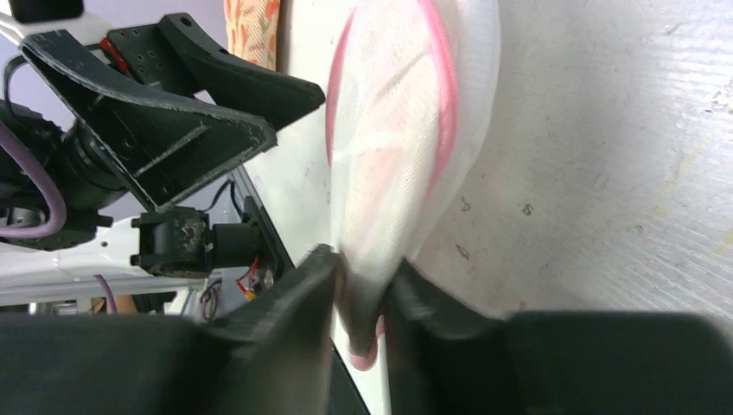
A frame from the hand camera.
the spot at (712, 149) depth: 4.3 inches
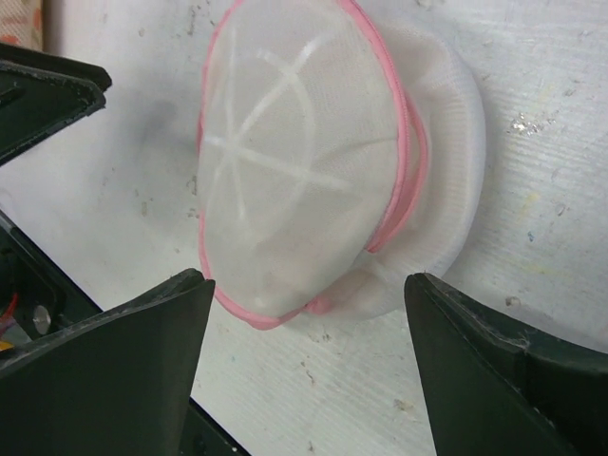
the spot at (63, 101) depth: 8.3 inches
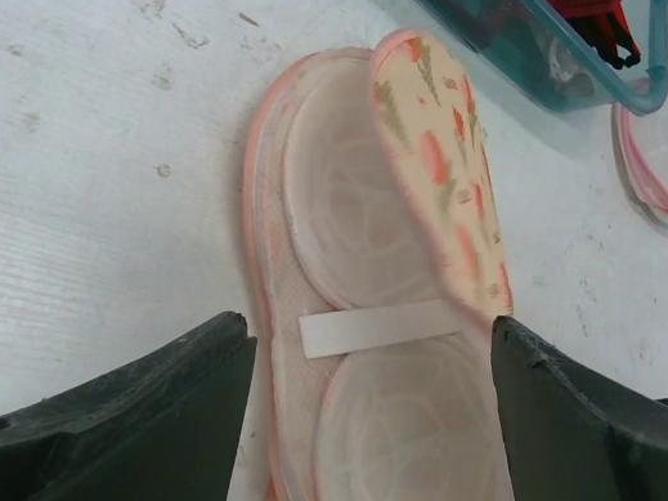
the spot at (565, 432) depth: 3.2 inches
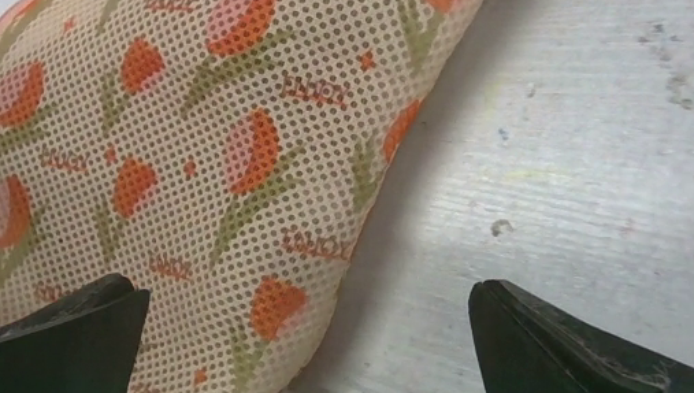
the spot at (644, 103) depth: 7.1 inches
